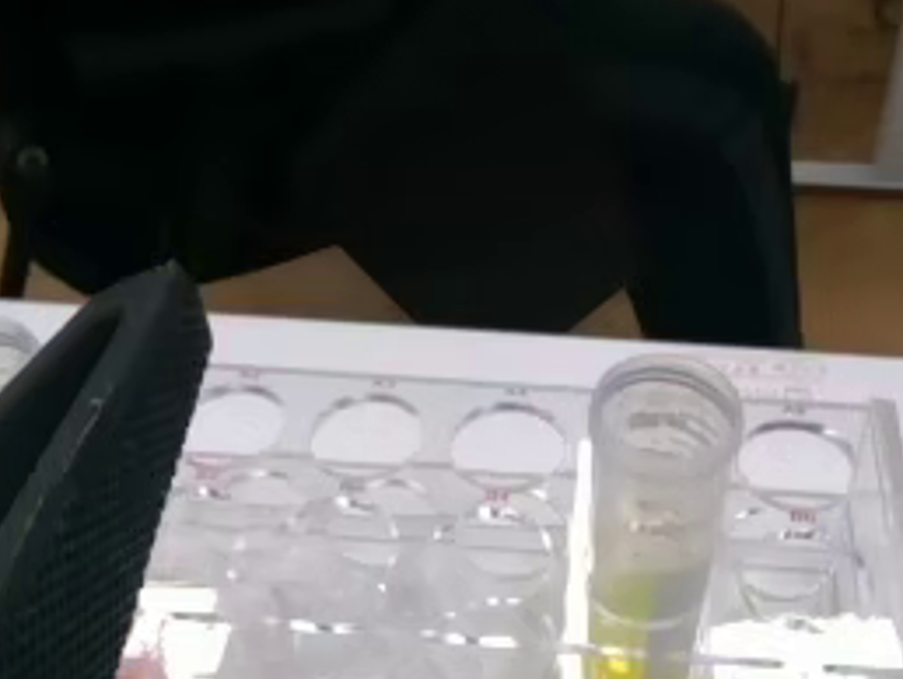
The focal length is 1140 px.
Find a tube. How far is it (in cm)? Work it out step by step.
Location: (652, 558)
Edges: (594, 548), (720, 550)
Size in the image = sqrt((720 - 594)^2 + (550 - 548)^2) = 126 px
Physical size: about 2.7 cm
Distance from the camera = focal length * physical size / size in the image = 1140 * 2.7 / 126 = 24.4 cm
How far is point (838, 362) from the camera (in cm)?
41.3
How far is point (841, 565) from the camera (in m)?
0.269
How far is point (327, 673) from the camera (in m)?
0.313
